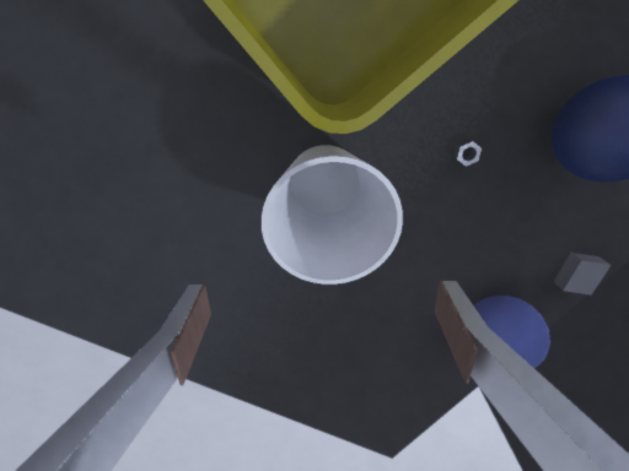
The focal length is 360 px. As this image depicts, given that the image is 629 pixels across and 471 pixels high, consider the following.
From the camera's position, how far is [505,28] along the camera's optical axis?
23.6 centimetres

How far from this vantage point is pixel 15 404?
147.5cm

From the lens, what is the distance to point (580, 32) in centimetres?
23.8

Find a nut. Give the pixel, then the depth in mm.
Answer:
[472, 156], 270 mm

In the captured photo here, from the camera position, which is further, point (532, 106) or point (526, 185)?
point (526, 185)

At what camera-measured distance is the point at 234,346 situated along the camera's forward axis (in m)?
0.357

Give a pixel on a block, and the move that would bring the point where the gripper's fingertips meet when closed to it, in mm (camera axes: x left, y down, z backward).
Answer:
(581, 274), offset (-228, 4, -145)

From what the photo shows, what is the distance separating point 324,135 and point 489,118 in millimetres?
121

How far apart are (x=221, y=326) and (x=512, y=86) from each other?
313mm

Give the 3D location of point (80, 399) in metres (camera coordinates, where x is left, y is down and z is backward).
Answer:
(0.958, 0.671, -1.472)

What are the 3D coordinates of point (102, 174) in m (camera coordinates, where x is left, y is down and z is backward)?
(0.161, -0.046, -0.273)

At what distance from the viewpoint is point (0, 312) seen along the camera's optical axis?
125.9cm

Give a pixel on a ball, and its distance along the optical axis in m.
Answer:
[595, 131], 0.216 m

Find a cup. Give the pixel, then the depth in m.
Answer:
(331, 217), 0.285 m

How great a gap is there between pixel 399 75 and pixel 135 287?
27.6cm

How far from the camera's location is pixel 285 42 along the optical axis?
0.233 meters

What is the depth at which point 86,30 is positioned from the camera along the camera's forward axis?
0.754 feet

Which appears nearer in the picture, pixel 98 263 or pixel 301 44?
pixel 301 44

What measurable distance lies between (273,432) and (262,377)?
1434 mm

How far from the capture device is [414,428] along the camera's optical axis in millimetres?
424

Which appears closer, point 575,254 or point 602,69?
point 602,69
